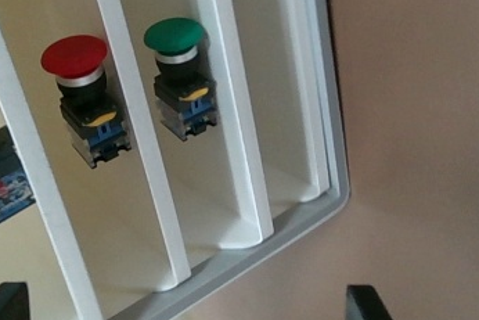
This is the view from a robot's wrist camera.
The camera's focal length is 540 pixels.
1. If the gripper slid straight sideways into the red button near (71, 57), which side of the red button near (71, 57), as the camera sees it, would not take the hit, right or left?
Left.
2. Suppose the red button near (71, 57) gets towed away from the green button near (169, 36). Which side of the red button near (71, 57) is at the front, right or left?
Left.
